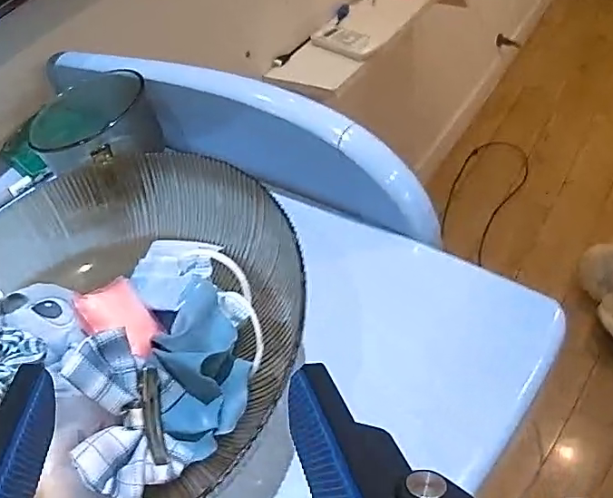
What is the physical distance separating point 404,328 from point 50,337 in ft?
0.64

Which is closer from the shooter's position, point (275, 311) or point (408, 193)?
point (275, 311)

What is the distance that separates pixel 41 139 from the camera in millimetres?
407

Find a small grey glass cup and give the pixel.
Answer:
[98, 127]

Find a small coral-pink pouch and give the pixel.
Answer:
(111, 313)

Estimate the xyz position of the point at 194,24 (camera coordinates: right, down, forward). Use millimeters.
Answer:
(-142, -307, 711)

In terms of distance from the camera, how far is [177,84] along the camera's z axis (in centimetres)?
40.3

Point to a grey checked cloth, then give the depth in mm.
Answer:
(116, 454), 234 mm

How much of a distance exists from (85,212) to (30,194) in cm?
4.3

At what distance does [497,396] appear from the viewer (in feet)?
0.88

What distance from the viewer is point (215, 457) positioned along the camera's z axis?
0.27 m

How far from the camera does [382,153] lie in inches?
13.33

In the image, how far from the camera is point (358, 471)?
0.289ft

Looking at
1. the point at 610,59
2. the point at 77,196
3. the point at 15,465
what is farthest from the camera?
the point at 610,59

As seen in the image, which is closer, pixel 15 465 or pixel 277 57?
pixel 15 465

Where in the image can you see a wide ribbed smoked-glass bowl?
[252, 227]

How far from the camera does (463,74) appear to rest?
1.42 meters

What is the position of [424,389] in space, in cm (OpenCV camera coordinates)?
(6.4, 7.2, 28.1)

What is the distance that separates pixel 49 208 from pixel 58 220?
1.2 cm

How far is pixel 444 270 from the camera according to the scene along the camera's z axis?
12.92 inches

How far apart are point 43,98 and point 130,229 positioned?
30.5 centimetres
